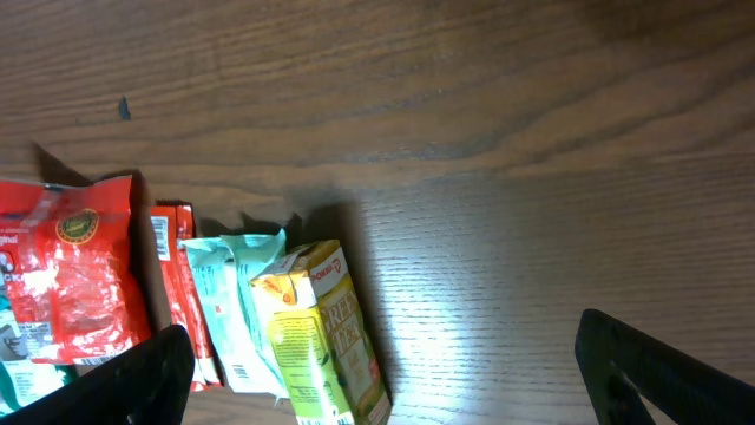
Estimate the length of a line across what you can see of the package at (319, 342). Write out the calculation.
Physical size ≈ 5.8 cm
Edges: (275, 356), (363, 329)
Size in the image = √((363 − 275)² + (356 − 329)²) = 92 px
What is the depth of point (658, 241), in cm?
20.6
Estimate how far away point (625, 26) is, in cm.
18.8
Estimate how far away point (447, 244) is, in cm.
23.7
